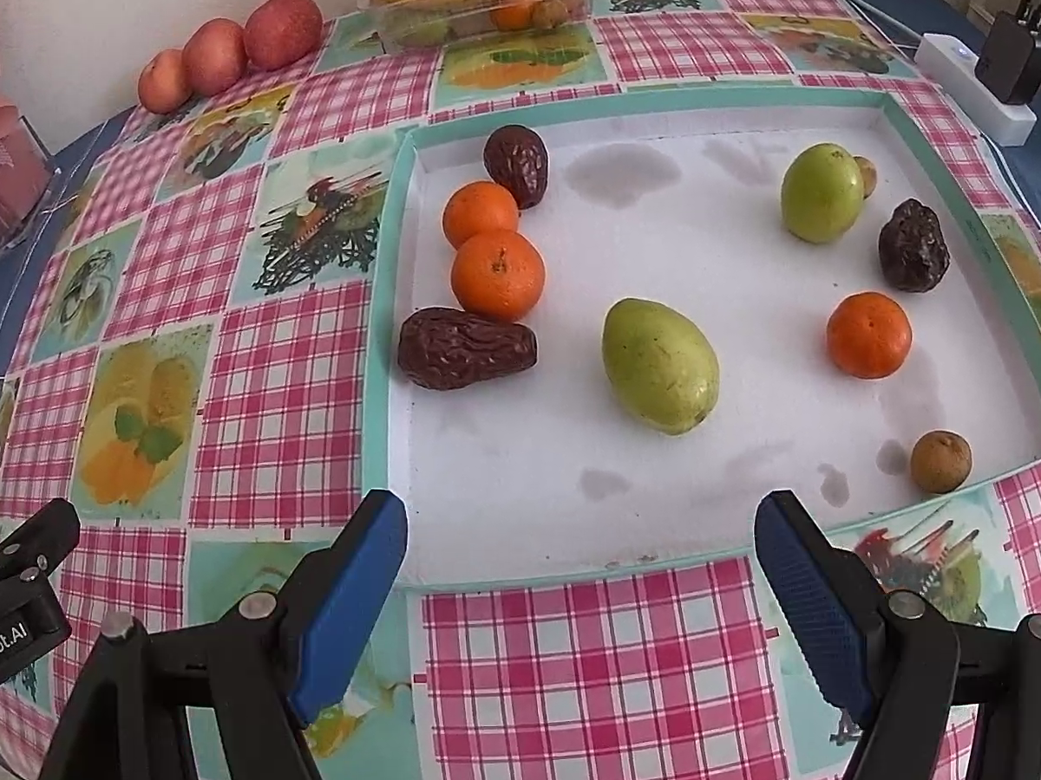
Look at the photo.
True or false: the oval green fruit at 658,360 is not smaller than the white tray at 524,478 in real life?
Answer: false
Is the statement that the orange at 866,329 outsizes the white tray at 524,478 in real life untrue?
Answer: yes
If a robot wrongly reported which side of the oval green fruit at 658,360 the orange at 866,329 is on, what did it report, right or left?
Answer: left
